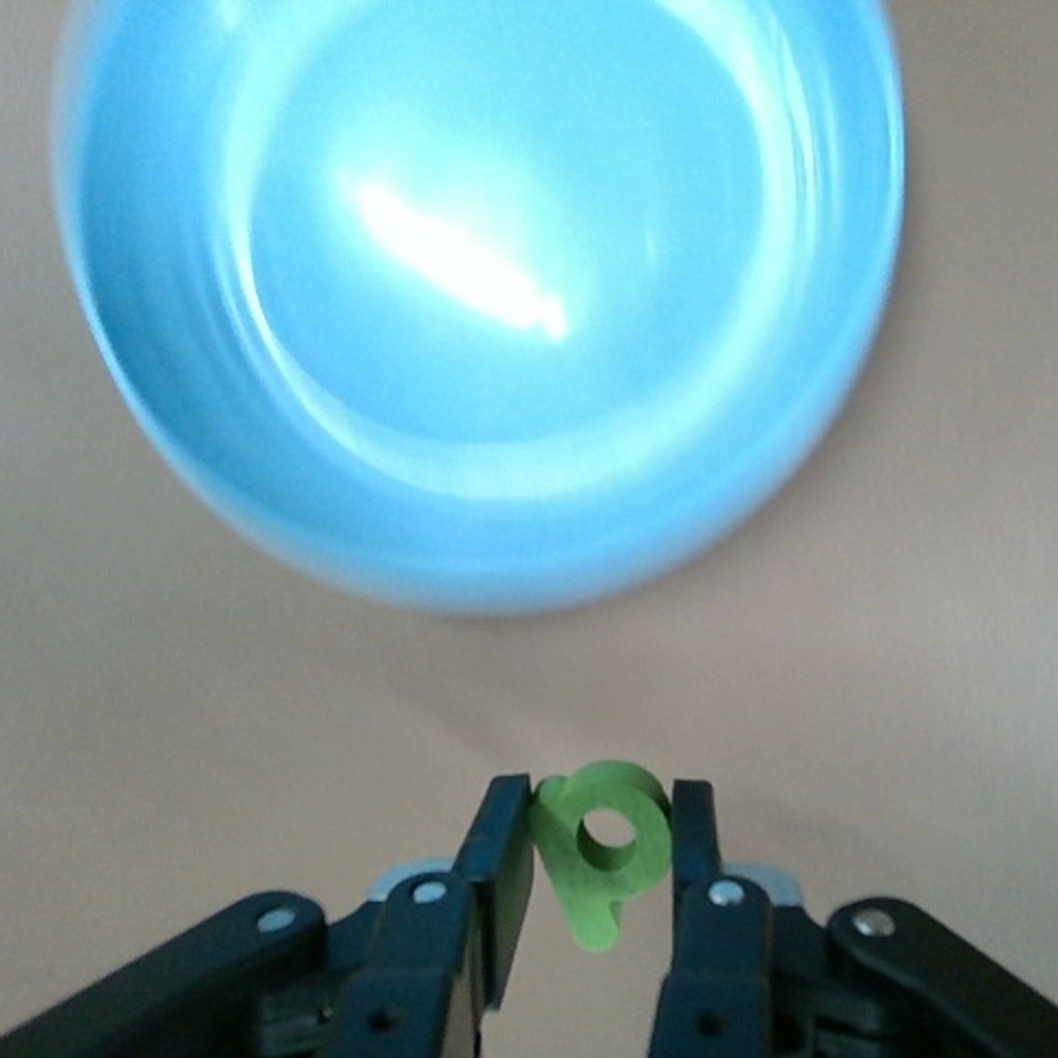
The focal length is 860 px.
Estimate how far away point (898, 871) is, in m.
0.223
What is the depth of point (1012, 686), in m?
0.220
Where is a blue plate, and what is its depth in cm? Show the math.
Position in the image: (486, 296)
Endpoints: (84, 306), (882, 306)
Span in the image = 882 − 84 = 798 px
Real span ≈ 18.9 cm
Distance = focal length × real span ÷ span in the image = 860 × 18.9 ÷ 798 = 20.4 cm
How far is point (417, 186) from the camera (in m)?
0.221
